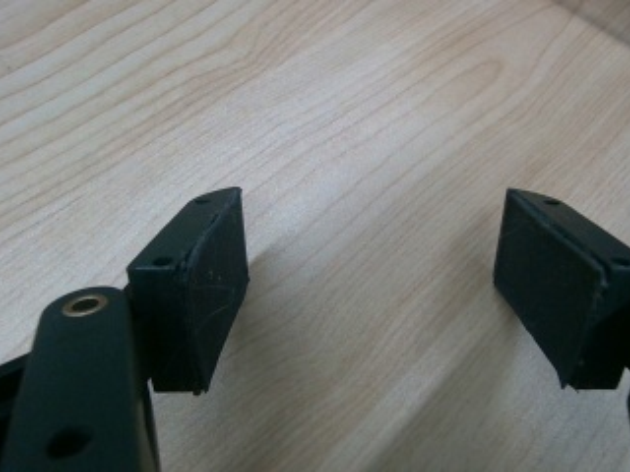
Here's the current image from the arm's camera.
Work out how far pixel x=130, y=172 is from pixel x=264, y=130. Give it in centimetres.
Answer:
around 3.9 cm
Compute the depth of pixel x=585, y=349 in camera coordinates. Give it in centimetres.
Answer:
around 6.6 cm
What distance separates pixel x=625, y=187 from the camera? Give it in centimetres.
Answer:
around 11.3 cm
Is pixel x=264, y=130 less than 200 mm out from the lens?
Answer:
yes
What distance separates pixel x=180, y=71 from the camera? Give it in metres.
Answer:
around 0.137 m
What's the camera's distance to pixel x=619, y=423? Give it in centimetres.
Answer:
around 8.8 cm
